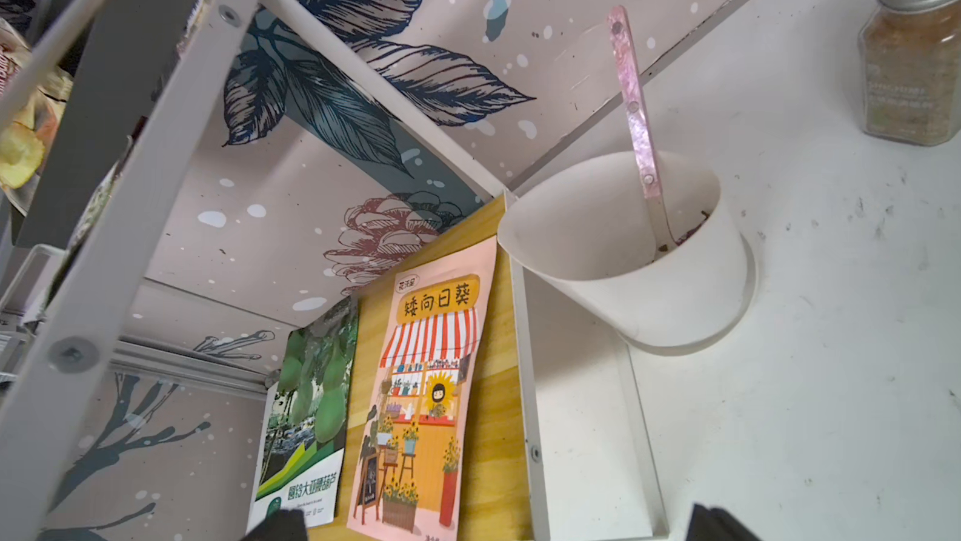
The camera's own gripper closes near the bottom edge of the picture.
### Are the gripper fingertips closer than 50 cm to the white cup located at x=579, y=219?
yep

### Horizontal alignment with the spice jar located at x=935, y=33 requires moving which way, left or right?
right

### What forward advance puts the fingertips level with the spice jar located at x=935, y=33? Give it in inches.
7.4 in

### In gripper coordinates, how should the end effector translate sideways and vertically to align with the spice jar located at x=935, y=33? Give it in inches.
right: 9.0 in, then up: 4.2 in

